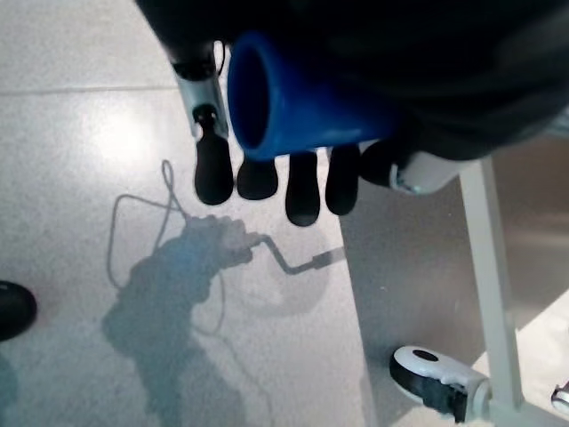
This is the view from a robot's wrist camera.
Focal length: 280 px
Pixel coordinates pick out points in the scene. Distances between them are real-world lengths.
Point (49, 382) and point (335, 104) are 43.6 cm apart.
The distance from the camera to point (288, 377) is 46.0 cm.
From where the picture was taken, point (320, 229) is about 48.2 cm away.
